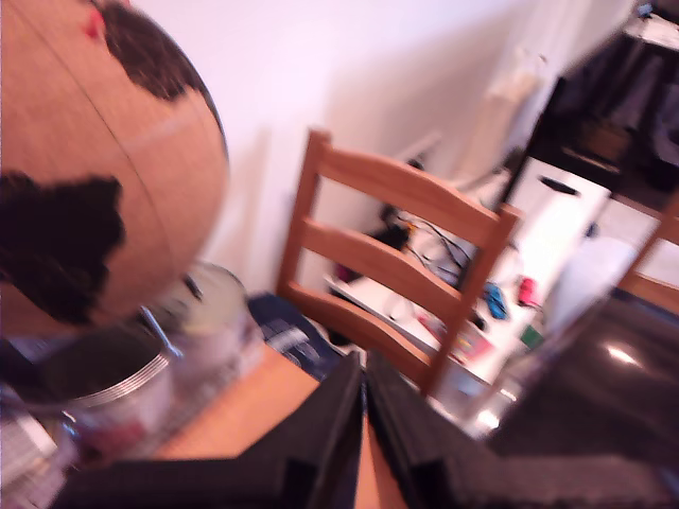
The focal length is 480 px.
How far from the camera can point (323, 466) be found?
77 millimetres

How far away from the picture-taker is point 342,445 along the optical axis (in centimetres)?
9.4

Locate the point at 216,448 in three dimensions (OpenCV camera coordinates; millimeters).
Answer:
(-129, 201, 495)

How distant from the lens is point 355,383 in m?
0.110

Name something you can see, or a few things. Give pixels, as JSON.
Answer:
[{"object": "cork-coloured globe", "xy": [101, 158]}]

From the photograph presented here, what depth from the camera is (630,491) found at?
52 mm

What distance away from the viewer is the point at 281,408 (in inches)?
21.25

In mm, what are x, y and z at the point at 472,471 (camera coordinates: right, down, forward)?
(15, 25, 56)

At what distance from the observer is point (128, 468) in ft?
0.190

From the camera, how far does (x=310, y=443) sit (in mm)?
84

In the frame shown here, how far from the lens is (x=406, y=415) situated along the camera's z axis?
9.3 centimetres

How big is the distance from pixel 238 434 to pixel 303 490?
48.4 cm

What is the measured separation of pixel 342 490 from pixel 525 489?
52 millimetres

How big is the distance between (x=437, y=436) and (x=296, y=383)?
1.656 feet
